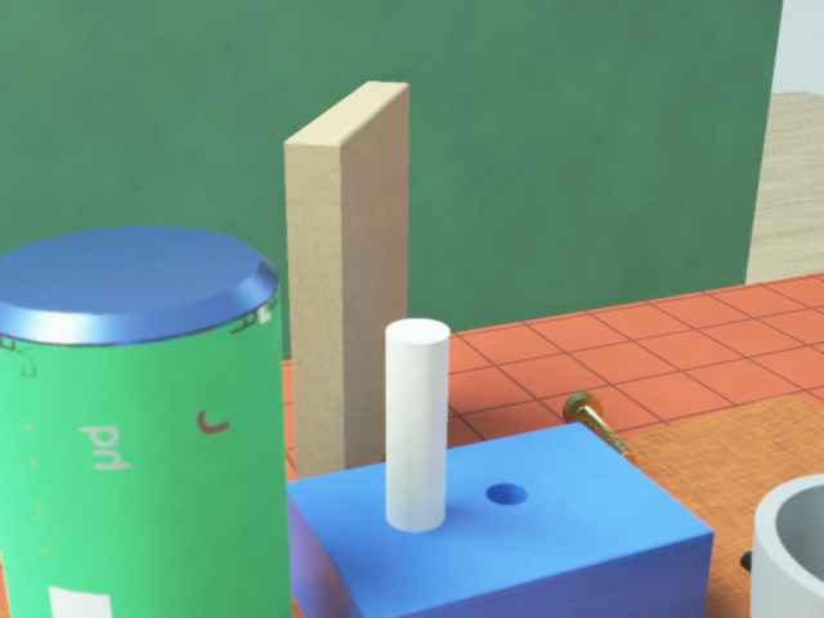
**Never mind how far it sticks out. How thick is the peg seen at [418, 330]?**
Approx. 1.6 cm.

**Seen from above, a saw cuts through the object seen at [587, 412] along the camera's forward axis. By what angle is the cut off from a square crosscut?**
Approx. 76°.

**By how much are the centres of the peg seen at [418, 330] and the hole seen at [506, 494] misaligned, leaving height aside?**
Approx. 2.9 cm.

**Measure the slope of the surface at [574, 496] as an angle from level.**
Approx. 0°.

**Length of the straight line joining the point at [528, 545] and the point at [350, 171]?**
Approx. 11.8 cm.

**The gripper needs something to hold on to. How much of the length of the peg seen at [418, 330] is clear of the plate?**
Approx. 5.6 cm.

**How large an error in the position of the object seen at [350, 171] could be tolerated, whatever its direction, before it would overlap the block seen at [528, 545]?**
Approx. 1.2 cm.

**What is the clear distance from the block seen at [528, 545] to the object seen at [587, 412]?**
Approx. 2.9 cm.

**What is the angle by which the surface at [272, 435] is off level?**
Approx. 90°.

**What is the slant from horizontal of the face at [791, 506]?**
Approx. 86°.

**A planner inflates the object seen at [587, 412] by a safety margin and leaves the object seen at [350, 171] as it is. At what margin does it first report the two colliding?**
Approx. 6.4 cm.

